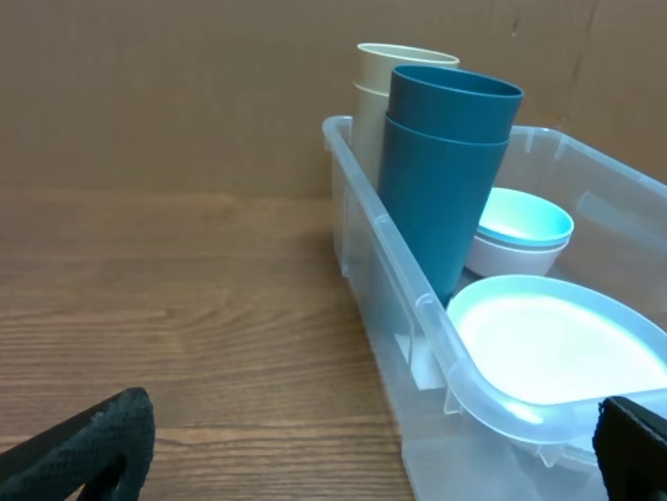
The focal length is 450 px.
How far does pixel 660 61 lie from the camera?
1.818 ft

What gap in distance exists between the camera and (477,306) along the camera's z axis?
365 mm

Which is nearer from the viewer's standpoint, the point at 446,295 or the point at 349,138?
the point at 446,295

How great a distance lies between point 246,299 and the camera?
0.409m

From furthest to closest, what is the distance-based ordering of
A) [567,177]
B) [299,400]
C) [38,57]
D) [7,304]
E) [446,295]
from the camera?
[38,57] → [567,177] → [7,304] → [446,295] → [299,400]

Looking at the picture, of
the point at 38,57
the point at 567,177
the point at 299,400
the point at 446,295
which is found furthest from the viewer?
the point at 38,57

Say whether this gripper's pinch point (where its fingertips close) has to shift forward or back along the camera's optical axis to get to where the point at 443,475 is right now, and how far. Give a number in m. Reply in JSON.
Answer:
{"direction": "forward", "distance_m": 0.117}

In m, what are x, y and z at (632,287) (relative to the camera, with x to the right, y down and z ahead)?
(0.279, 0.034, 0.393)

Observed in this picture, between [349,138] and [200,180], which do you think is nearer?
[349,138]

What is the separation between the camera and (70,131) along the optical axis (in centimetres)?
55.8

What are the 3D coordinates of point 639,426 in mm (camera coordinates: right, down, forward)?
(54, 31, 75)

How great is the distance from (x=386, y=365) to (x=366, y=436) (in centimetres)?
4.8

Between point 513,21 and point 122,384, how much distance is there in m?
0.550

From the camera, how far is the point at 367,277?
33.9 cm

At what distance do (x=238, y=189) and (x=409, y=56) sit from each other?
0.961 ft

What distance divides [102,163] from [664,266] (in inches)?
24.37

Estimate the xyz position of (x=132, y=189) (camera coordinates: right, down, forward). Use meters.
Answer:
(-0.251, -0.076, 0.595)

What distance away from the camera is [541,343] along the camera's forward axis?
347mm

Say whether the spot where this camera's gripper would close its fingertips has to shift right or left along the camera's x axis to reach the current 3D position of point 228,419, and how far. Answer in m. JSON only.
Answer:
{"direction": "left", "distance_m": 0.075}

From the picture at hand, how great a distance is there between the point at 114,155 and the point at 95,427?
56.4 cm

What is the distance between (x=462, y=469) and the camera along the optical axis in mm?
193

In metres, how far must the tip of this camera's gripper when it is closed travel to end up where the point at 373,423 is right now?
0.218

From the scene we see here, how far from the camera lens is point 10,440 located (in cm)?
27.8

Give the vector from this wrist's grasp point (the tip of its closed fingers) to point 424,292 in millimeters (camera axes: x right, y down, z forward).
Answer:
(33, -15, 109)

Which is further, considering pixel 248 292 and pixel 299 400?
pixel 248 292

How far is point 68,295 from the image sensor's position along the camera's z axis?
15.77 inches

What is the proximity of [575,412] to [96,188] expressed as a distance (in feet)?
1.965
